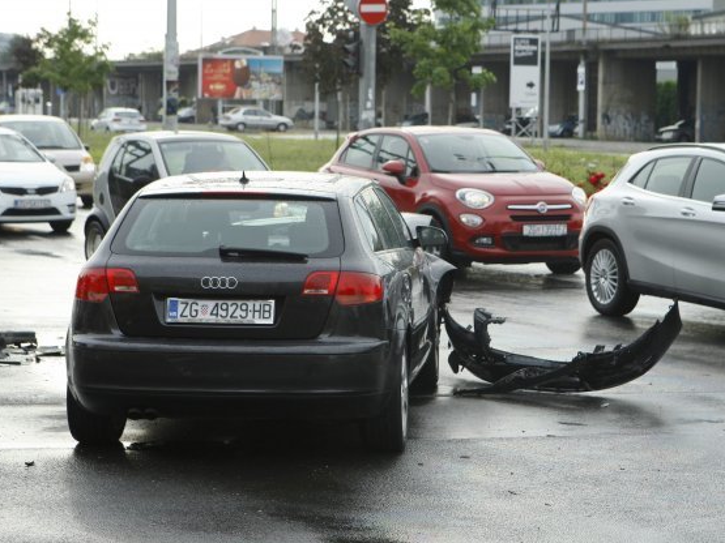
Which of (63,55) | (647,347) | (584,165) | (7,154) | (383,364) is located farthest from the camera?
(63,55)

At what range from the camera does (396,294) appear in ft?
25.2

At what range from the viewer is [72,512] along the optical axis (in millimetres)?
6411

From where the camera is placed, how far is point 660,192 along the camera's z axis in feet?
44.2

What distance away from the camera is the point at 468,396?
9.54 meters

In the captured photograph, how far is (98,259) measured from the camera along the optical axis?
7.45 metres

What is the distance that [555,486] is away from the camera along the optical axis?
6.96 m

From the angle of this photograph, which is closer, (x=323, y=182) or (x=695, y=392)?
(x=323, y=182)

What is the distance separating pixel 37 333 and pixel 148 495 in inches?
218

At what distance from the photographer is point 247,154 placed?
17.9 meters

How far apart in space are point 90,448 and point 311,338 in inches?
54.3

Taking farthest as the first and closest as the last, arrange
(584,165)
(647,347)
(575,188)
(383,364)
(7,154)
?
1. (584,165)
2. (7,154)
3. (575,188)
4. (647,347)
5. (383,364)

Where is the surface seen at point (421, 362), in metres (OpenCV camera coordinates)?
(0.33, 0.51, 8.73)

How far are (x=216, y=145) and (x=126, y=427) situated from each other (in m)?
9.78

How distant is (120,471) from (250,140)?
5601cm

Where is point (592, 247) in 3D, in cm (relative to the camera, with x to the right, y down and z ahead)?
(209, -22, 1426)

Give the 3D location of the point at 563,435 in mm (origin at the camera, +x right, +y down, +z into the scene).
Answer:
(1057, 862, 8231)

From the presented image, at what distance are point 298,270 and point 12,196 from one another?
51.3ft

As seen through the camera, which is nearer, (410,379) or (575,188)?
(410,379)

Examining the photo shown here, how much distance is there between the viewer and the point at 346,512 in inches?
253

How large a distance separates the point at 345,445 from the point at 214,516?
1668mm

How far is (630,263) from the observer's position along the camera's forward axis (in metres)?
13.6

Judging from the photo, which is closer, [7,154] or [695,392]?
[695,392]
